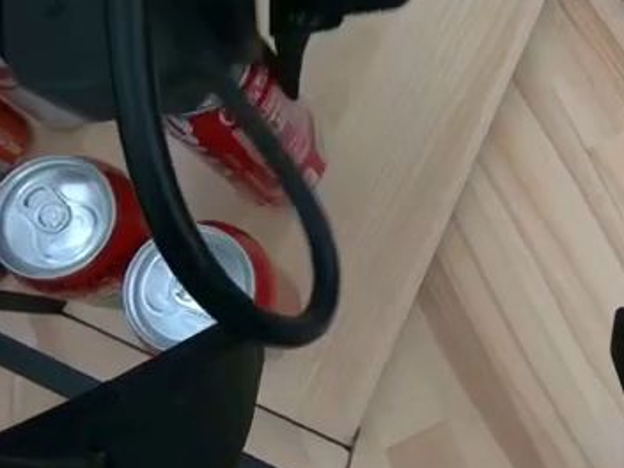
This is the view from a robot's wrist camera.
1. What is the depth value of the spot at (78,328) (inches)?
16.8 inches from the camera.
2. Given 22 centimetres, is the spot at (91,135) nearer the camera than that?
No.
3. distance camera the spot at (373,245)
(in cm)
Looks like 37.0 centimetres.
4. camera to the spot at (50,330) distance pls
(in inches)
16.8 inches, roughly.
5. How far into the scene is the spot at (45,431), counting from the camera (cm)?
That's 6.7 centimetres.
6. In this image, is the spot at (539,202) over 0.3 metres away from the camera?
Yes.
